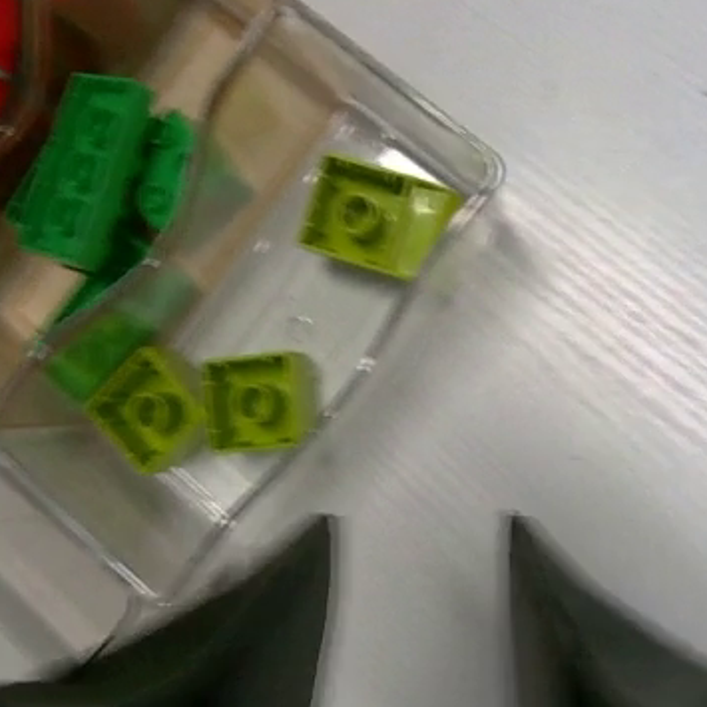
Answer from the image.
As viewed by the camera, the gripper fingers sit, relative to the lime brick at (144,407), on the right.
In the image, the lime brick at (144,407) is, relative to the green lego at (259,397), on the left.
